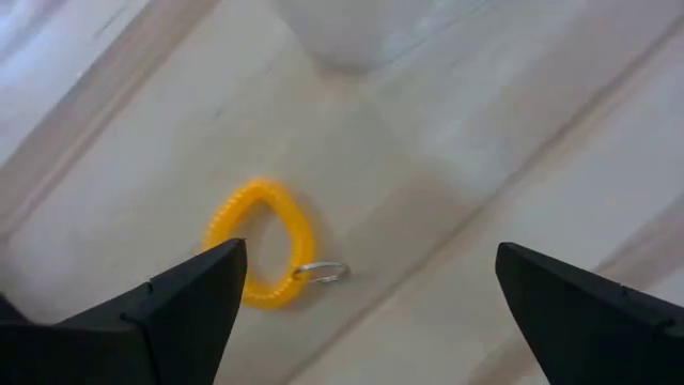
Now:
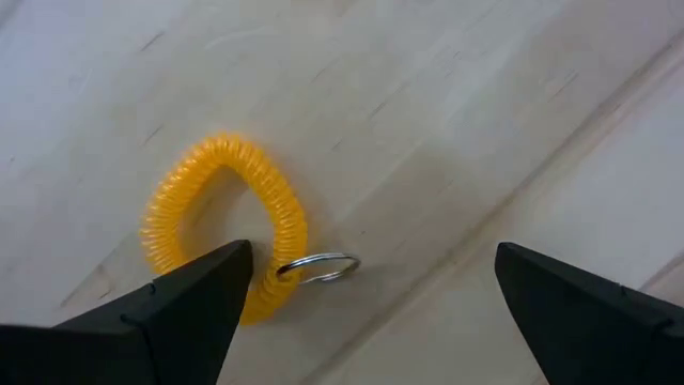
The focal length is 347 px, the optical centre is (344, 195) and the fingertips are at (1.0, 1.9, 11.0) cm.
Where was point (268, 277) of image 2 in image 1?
[286, 277]
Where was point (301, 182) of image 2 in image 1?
[313, 209]
